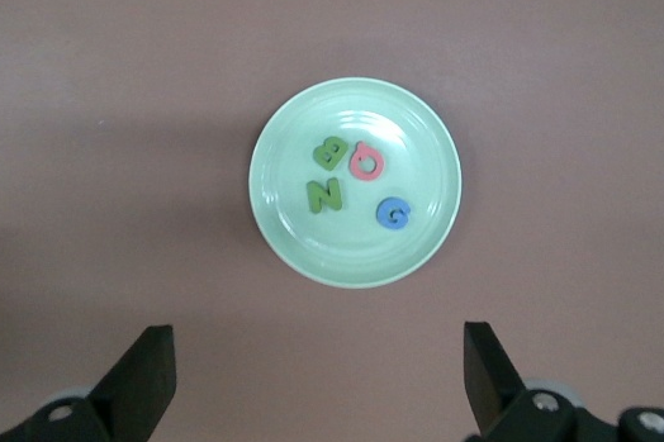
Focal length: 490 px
1. Does the green plate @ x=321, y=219 lie closer than 67 cm to the tips of the claw?
Options: No | Yes
Yes
